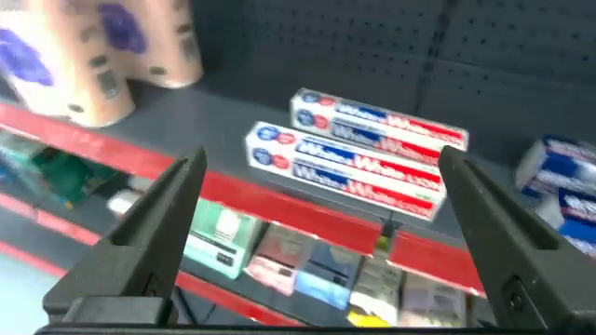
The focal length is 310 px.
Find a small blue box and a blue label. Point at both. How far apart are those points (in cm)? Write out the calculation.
Small blue box: at (326, 278), depth ≈ 65.9 cm
Blue label: at (262, 154), depth ≈ 35.0 cm
Difference in the image plane ≈ 27.4 cm
Depth difference = 65.9 − 35.0 = 30.9 cm
Total distance = √(difference in the image plane² + depth difference²) = √(27.4² + 30.9²) = 41.3 cm
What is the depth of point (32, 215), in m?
0.888
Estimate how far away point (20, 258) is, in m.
1.152
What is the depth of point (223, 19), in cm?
56.5
